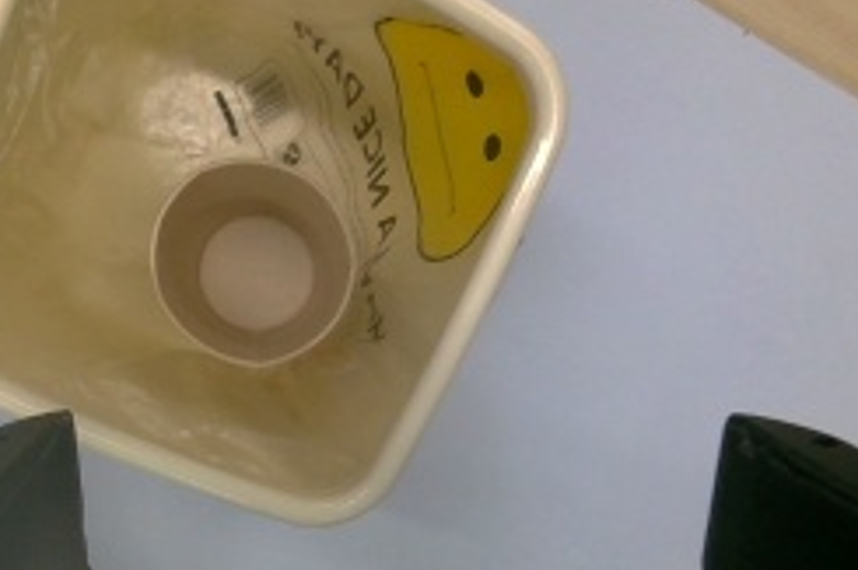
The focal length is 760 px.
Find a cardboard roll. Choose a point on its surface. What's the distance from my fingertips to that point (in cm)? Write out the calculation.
Where the fingertips would meet: pixel (384, 445), depth ≈ 11.2 cm
Cardboard roll: pixel (253, 267), depth ≈ 35.0 cm
Forward = object depth - fingertip depth = 35.0 - 11.2 = 23.8 cm
Right of the fingertips ≈ -4.1 cm
Down from the fingertips ≈ -6.8 cm
Distance = sqrt(forward^2 + right^2 + down^2) = sqrt(23.8^2 + (-4.1)^2 + (-6.8)^2) = 25.1 cm
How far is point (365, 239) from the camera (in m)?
0.314
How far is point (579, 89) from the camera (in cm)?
35.2
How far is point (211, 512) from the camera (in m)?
0.385
